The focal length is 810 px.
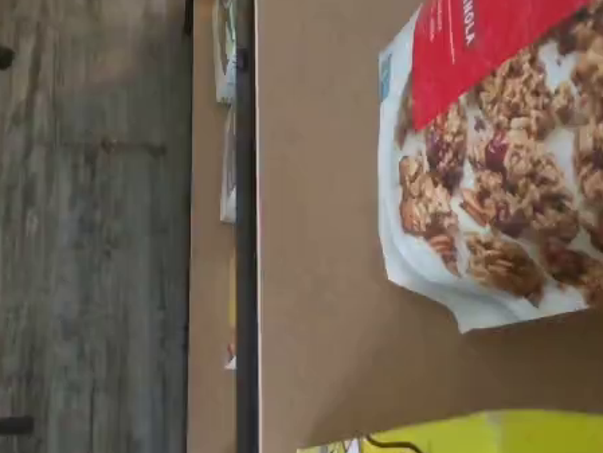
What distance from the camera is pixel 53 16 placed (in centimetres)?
111.4

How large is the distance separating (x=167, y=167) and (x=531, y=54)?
0.89 metres

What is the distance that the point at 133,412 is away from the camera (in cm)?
96.6

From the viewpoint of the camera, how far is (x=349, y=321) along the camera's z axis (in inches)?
11.44

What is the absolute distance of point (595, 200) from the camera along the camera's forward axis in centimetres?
20.0

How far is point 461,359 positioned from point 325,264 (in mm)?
61

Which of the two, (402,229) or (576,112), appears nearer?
(576,112)

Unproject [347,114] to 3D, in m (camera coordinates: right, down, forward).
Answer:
(0.018, -0.043, 0.317)

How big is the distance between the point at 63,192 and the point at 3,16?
0.858 ft

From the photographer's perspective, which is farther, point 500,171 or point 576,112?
point 500,171

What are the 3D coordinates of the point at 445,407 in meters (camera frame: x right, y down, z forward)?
(0.051, 0.065, 0.287)

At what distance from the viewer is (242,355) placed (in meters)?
0.33

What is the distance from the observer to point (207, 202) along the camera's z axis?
992mm

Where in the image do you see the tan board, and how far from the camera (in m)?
[321,183], 0.306 m

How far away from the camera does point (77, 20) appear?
44.03 inches

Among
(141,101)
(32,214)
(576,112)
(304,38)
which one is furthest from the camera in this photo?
(141,101)

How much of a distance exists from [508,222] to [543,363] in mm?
92

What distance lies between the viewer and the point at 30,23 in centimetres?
110.5
